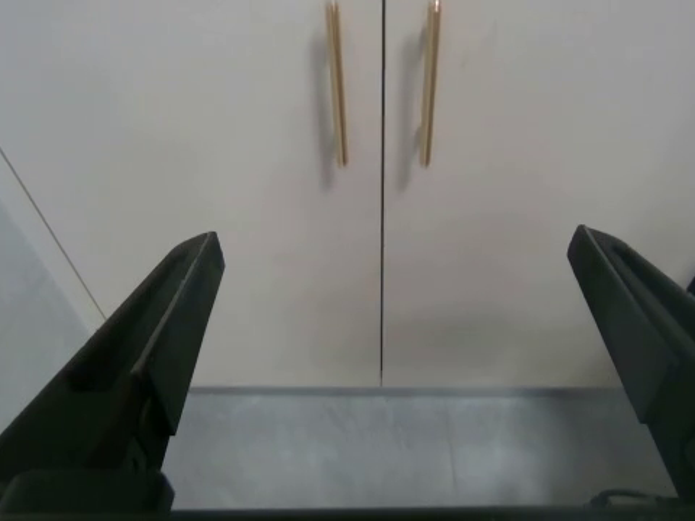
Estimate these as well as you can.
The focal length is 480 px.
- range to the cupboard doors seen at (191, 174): 478 mm
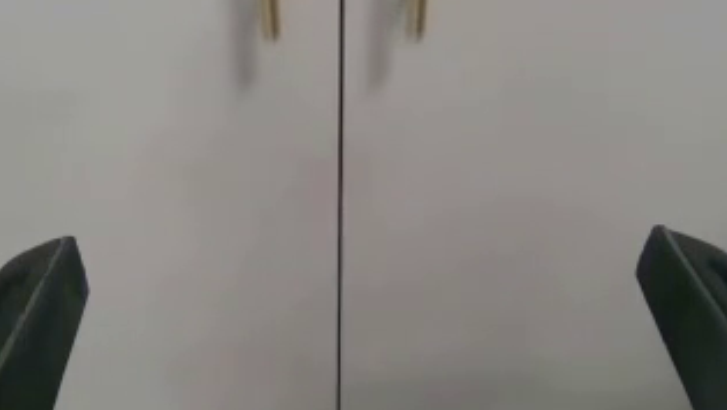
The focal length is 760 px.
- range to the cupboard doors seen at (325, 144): 478 mm
